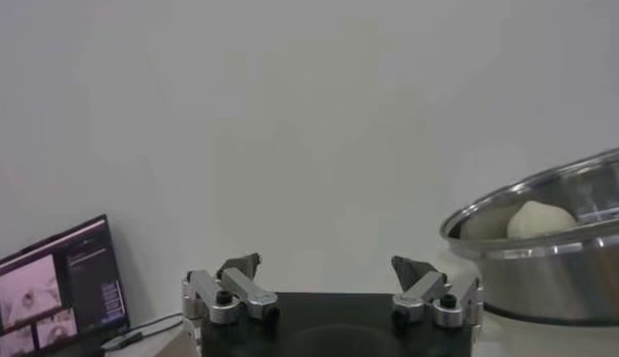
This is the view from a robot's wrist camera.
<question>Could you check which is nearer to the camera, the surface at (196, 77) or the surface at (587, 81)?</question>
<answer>the surface at (587, 81)</answer>
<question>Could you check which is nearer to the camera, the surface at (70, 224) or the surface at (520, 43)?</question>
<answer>the surface at (520, 43)</answer>
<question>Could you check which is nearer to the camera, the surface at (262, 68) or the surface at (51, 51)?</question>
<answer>the surface at (262, 68)</answer>
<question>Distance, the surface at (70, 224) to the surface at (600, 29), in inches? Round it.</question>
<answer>48 in</answer>
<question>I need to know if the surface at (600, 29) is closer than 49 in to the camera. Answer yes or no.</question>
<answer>yes</answer>
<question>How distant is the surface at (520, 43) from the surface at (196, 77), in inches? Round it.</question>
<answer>27 in</answer>
